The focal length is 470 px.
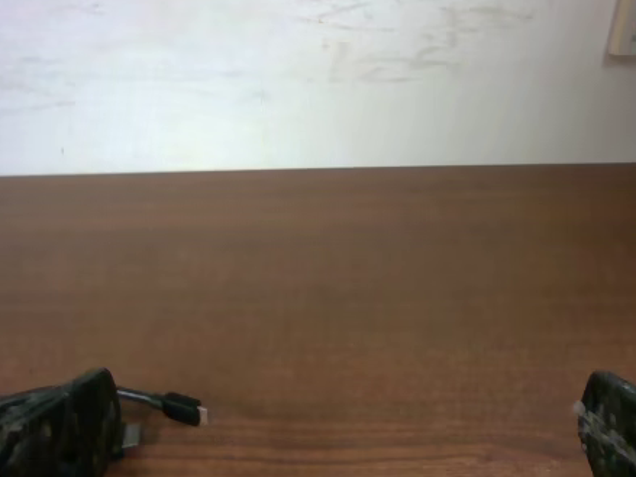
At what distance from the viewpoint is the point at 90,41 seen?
55.4 centimetres

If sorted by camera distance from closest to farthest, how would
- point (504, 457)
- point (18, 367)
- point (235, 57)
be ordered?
1. point (504, 457)
2. point (18, 367)
3. point (235, 57)

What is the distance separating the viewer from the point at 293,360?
33.4 centimetres

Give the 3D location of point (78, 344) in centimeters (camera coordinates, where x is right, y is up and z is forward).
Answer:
(-17.7, -7.9, 36.1)

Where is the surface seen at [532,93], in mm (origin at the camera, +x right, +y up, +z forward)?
(265, 179, 559)

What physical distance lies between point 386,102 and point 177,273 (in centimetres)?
32.2

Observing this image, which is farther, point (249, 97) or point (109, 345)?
point (249, 97)

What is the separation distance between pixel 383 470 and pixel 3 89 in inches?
24.08

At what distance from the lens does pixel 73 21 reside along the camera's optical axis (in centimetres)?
54.3

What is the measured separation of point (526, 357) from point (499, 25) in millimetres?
391

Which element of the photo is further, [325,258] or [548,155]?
[548,155]

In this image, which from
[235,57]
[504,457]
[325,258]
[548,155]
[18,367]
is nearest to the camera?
[504,457]

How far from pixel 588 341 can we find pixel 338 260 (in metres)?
0.215

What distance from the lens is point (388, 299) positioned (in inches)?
15.15

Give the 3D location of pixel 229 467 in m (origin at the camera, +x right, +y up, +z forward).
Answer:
(-0.049, -0.128, 0.267)

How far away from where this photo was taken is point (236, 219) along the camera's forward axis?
0.513m

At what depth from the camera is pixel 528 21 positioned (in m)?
0.518

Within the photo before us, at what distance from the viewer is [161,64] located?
56.4 cm

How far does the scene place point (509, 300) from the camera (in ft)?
1.227

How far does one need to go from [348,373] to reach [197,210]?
294mm

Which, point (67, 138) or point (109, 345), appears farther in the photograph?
point (67, 138)

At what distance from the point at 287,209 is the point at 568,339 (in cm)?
31.0

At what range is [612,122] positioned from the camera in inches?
22.52
